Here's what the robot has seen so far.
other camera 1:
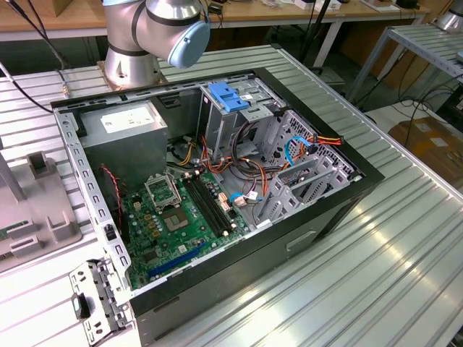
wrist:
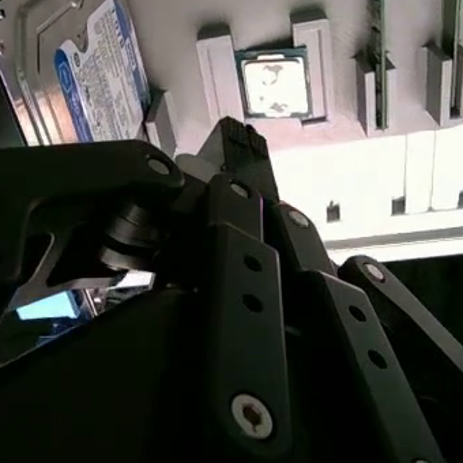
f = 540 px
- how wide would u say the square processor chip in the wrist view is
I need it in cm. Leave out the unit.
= 3.5
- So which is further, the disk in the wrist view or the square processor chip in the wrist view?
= square processor chip
